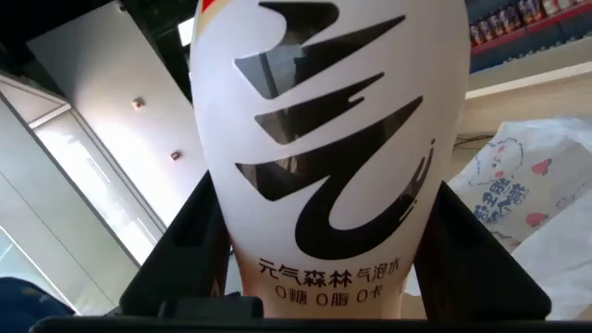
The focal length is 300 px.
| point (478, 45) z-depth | 1.93 m. |
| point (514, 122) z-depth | 0.45 m. |
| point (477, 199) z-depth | 0.54 m. |
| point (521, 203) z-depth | 0.51 m. |
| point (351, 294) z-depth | 0.08 m. |
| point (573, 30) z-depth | 1.77 m. |
